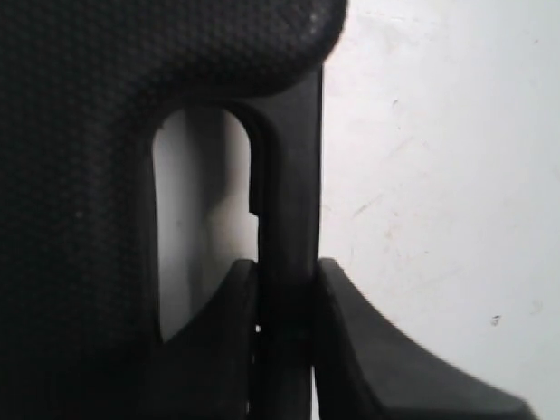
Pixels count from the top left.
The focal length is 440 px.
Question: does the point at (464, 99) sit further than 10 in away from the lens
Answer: no

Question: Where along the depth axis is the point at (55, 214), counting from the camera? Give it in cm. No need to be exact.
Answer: I'd estimate 7 cm.

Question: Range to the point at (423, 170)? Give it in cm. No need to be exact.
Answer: About 15 cm.

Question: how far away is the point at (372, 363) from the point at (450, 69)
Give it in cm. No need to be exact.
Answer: The distance is about 11 cm.

